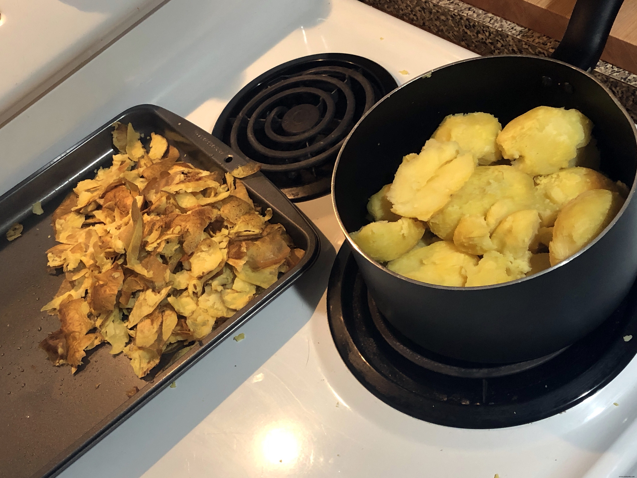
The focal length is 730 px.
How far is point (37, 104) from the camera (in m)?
0.669
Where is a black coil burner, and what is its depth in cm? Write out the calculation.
Location: (302, 118)
Edges: (245, 157), (377, 64)
Span in pixels = √((377 - 245)² + (157 - 64)²) = 161 px
True span ≈ 15.0 cm
Depth = focal length · true span / span in pixels = 730 · 15.0 / 161 = 68.0 cm
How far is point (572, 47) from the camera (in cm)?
49.9
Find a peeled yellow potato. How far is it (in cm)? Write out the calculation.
Location: (485, 197)
Edges: (430, 225), (530, 178)
Span in pixels = √((530 - 430)² + (225 - 178)²) = 110 px
True span ≈ 7.5 cm
Depth = focal length · true span / span in pixels = 730 · 7.5 / 110 = 49.8 cm
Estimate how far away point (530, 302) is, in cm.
41.9
